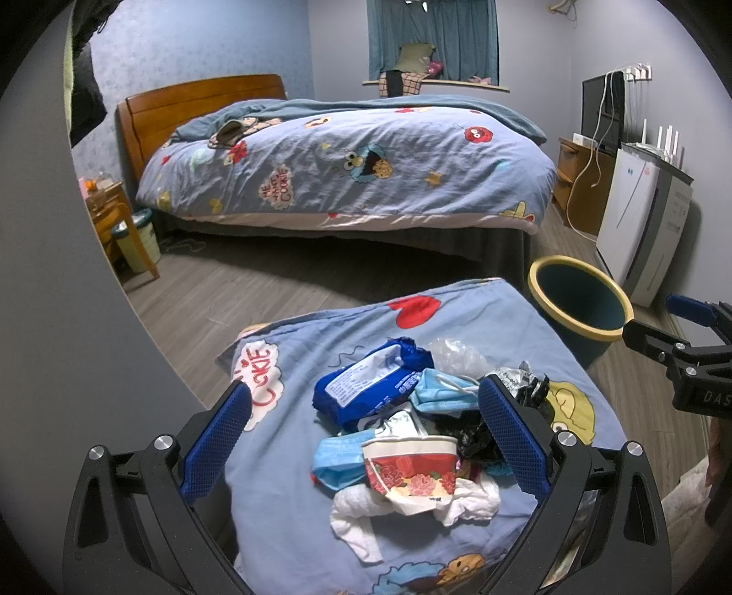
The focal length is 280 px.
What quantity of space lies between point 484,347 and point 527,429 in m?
0.359

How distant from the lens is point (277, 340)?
1.405ft

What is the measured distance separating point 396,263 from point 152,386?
2.954ft

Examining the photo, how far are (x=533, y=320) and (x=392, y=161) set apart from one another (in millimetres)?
540

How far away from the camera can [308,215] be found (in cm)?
85.6

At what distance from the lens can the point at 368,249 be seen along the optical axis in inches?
43.26

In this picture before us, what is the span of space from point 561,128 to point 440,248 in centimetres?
277.8

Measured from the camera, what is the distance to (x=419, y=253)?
1.058 meters

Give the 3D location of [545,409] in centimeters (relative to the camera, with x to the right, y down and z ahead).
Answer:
(20.5, 12.3, 25.8)

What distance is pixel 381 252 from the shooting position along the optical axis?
3.526 ft

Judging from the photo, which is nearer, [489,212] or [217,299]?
[489,212]

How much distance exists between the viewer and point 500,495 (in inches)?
9.01

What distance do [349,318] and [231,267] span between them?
854mm

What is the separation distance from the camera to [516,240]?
0.661 meters

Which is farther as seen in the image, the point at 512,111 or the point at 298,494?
the point at 512,111

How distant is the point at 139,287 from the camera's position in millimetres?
1045

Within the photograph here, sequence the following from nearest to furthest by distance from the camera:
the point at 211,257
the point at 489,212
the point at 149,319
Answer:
the point at 489,212 → the point at 149,319 → the point at 211,257

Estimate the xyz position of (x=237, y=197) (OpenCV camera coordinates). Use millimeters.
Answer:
(-499, -406, 958)

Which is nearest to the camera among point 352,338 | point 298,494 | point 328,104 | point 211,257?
point 298,494

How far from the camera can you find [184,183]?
3.506 ft

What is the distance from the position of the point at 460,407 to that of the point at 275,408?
22.5 cm

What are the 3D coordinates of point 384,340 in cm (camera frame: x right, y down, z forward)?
(2.9, 5.9, 43.1)

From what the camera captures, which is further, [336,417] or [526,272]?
[526,272]

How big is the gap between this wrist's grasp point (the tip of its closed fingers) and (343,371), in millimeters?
196

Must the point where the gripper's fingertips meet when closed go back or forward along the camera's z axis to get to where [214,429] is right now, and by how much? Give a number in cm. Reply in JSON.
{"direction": "back", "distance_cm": 5.4}

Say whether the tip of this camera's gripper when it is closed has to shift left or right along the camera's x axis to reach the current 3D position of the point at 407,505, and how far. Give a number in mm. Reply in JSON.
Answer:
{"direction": "right", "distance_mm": 35}

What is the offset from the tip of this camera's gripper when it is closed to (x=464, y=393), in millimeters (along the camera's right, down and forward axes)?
(102, 60, 140)
